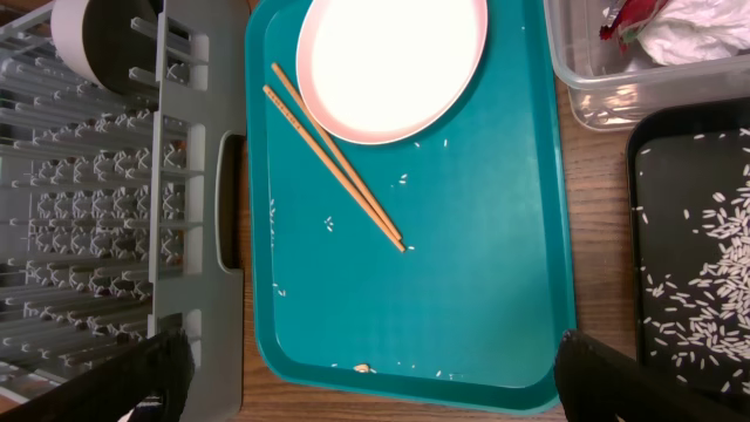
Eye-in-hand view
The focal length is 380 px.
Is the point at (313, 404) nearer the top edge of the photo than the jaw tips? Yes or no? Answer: No.
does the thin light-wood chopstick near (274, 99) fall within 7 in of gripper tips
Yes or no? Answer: No.
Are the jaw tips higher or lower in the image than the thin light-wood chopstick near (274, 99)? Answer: Lower.
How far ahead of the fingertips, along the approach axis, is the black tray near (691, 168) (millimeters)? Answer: 168
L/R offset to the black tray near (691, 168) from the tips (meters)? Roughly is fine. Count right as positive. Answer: 0.21
